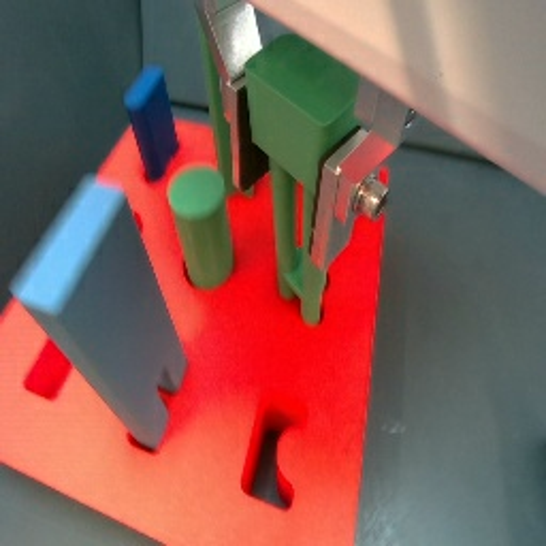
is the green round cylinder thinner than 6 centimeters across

Yep

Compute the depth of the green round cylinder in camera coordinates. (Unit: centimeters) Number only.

18.7

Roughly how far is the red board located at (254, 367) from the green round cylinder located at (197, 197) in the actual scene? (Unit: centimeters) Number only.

8.0

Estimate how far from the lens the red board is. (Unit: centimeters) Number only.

19.2

